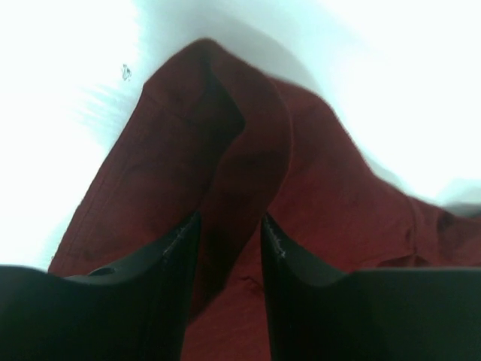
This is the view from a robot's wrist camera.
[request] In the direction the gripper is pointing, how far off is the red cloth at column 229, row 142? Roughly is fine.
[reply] Roughly 0.03 meters
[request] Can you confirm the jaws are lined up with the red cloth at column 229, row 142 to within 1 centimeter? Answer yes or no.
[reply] No
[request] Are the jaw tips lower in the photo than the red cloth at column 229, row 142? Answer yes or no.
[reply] Yes
